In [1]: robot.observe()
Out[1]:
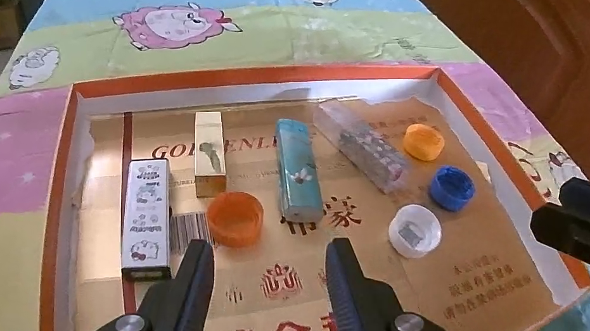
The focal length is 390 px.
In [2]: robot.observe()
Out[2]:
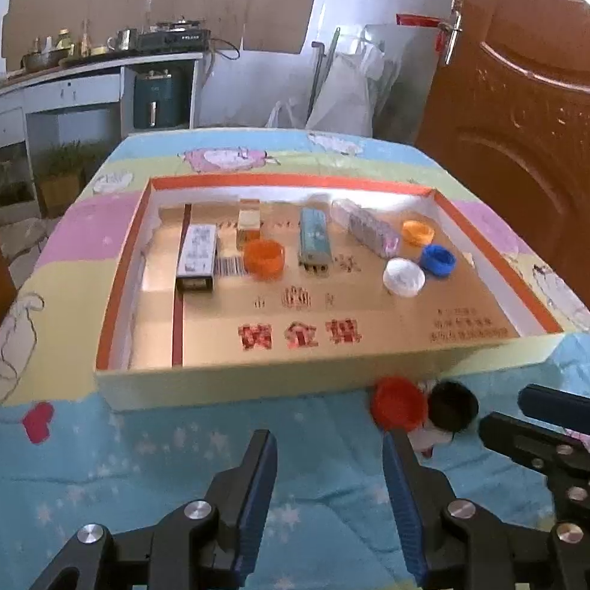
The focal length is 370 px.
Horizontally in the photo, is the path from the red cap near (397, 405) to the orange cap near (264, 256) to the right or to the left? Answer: left
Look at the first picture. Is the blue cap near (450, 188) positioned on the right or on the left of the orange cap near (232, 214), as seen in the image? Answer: right
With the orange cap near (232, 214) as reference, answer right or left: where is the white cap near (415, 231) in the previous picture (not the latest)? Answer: right
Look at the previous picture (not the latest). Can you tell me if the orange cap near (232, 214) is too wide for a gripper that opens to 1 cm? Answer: yes
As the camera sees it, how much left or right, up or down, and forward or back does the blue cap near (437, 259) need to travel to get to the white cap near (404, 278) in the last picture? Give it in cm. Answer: 4.0 cm left, then 2.6 cm down, then 4.4 cm back
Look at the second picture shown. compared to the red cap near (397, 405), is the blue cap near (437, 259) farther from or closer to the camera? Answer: farther
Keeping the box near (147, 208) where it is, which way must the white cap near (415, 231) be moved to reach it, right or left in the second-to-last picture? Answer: left
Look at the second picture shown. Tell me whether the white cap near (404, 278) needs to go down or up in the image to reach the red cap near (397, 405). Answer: down
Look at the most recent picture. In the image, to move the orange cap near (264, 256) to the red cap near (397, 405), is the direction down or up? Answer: down
